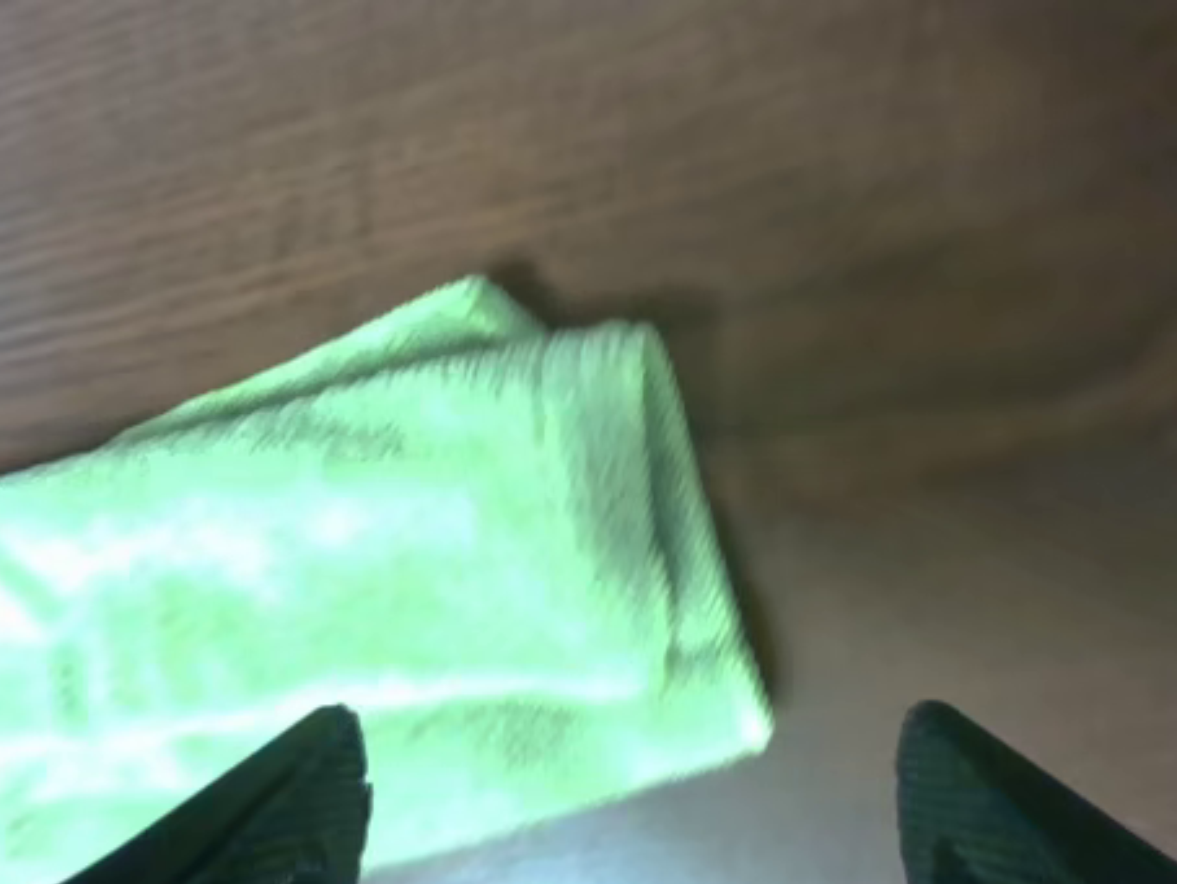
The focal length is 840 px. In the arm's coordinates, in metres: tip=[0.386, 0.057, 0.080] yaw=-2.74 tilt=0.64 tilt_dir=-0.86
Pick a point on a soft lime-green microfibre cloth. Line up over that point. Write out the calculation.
Soft lime-green microfibre cloth: pixel (395, 535)
Where the gripper would land: (703, 701)
Error right in the picture ≈ -0.061 m
Error up in the picture ≈ 0.032 m
Picture right, in the arm's axes = (cos(yaw), sin(yaw)) = (cos(-2.74), sin(-2.74)) = (-0.920, -0.391)
Picture up, in the arm's axes = (-sin(yaw), cos(yaw)) = (0.391, -0.920)
Move = error right * picture right + error up * picture up = -0.061 * (-0.920, -0.391) + 0.032 * (0.391, -0.920) = (0.069, -0.006) m
New position = tip + move = (0.386, 0.057) + (0.069, -0.006) = (0.455, 0.051) m
Length of the move = sqrt(0.069^2 + (-0.006)^2) = 0.069 m
Lined up to begin with (within 0.02 m)? 0.069 >= 0.02, so no
